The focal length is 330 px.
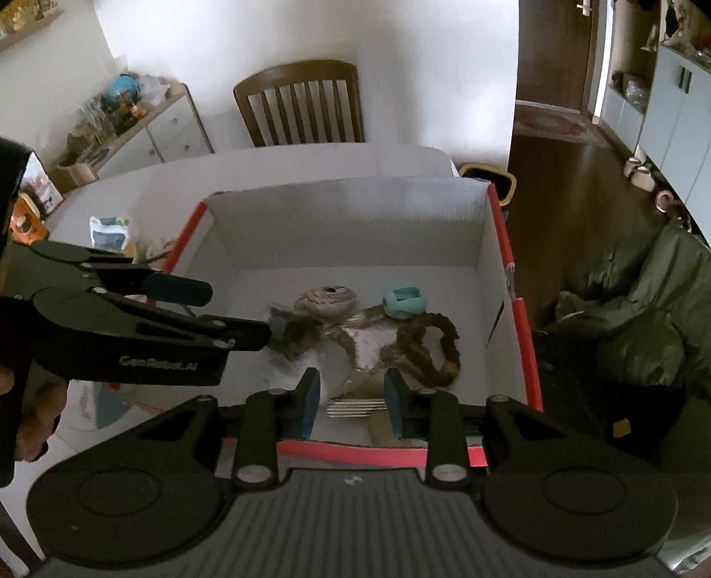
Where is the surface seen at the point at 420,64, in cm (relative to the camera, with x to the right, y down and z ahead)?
(21.8, -75.7, 86.7)

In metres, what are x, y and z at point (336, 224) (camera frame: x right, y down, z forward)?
(-0.015, -0.070, 0.308)

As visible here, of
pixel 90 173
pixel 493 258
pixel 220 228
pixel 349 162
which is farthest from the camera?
pixel 90 173

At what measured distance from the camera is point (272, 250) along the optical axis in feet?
1.12

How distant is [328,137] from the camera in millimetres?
1062

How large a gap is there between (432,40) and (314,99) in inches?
17.15

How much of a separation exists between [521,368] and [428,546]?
0.15m

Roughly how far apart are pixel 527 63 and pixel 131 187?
8.284ft

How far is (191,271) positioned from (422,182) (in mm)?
223

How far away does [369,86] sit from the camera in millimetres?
972

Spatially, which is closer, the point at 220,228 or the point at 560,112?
the point at 220,228

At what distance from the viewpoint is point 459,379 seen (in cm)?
25.9

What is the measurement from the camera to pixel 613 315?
0.37 metres

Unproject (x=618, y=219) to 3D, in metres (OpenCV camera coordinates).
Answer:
(1.346, -0.406, 1.260)

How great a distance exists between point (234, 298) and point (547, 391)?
0.46 m

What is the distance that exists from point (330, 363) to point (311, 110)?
99.8 cm

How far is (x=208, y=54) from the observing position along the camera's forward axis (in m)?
0.91

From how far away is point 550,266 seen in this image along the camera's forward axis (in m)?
1.17

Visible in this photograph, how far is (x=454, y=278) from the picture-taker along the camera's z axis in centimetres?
31.5

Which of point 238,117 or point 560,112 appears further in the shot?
point 560,112

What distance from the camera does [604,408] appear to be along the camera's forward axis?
412mm

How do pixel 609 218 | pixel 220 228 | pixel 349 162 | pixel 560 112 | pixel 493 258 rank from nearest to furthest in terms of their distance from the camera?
1. pixel 493 258
2. pixel 220 228
3. pixel 349 162
4. pixel 609 218
5. pixel 560 112

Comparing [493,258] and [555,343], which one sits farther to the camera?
[555,343]
